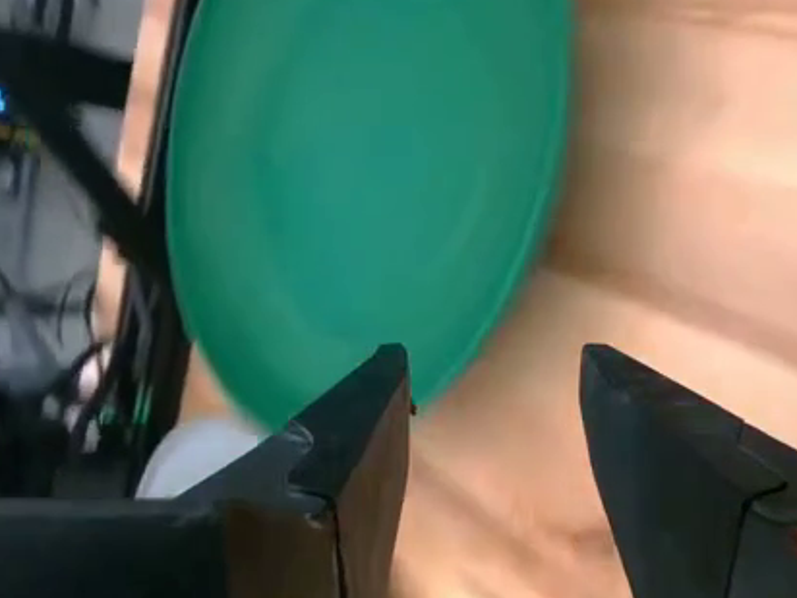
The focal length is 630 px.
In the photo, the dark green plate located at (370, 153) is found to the left of the gripper.
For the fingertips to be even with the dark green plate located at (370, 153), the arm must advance 18.0 cm.
